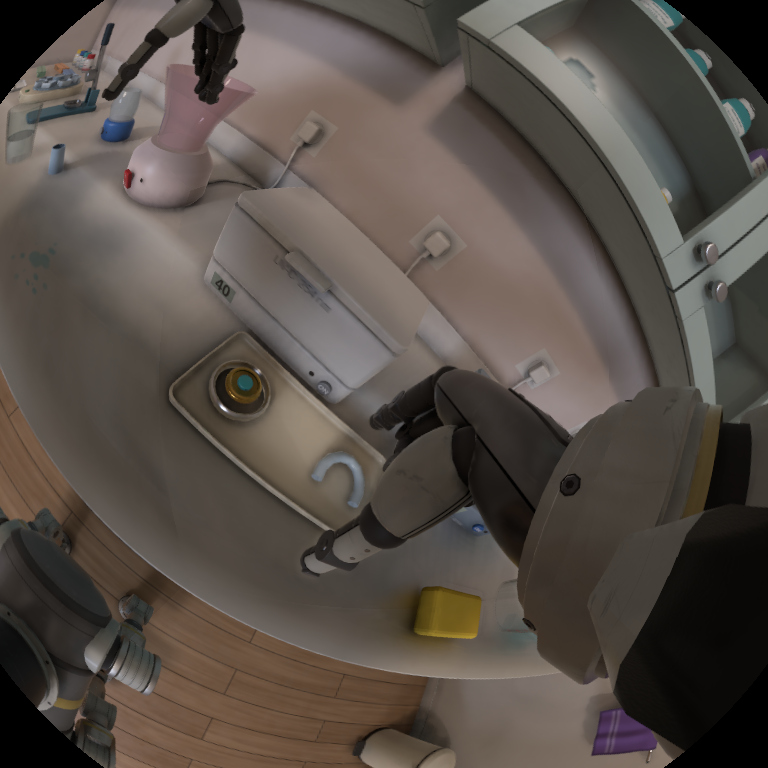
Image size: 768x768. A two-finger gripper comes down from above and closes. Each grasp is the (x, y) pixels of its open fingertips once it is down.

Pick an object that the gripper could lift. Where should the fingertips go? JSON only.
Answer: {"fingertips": [[438, 643], [448, 585]]}

